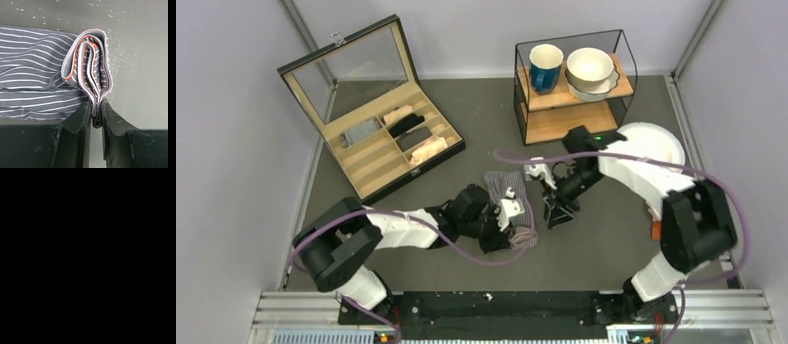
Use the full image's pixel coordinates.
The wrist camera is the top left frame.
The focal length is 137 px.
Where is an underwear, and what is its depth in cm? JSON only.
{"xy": [23, 80], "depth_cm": 12.7}
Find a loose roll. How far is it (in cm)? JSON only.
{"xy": [88, 66], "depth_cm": 13.0}
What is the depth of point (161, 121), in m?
0.18
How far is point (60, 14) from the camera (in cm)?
15.7
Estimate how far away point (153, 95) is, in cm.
17.6
